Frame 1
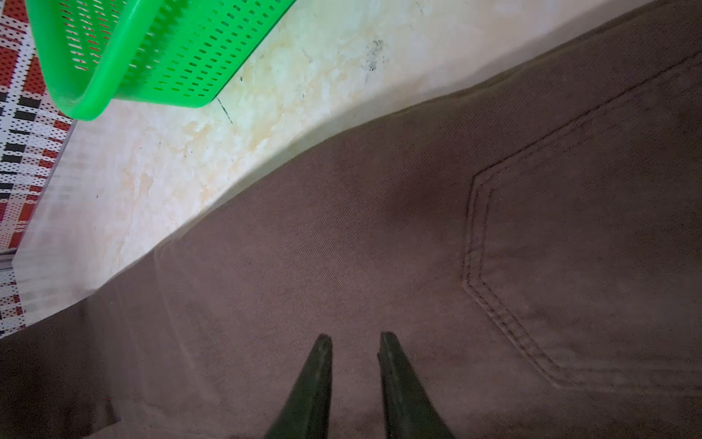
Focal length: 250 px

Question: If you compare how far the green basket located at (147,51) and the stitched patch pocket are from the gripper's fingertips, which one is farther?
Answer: green basket

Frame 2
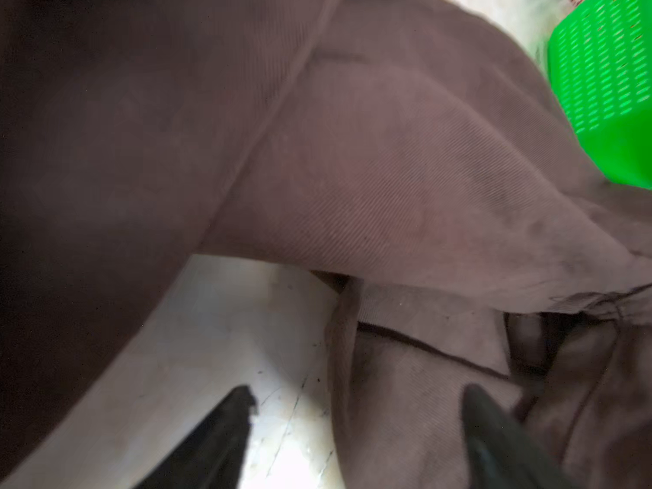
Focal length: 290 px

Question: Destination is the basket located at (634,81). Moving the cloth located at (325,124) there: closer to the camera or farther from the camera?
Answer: farther

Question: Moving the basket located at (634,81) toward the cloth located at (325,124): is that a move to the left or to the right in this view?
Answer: left

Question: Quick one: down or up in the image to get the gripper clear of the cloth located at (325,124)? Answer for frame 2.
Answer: down

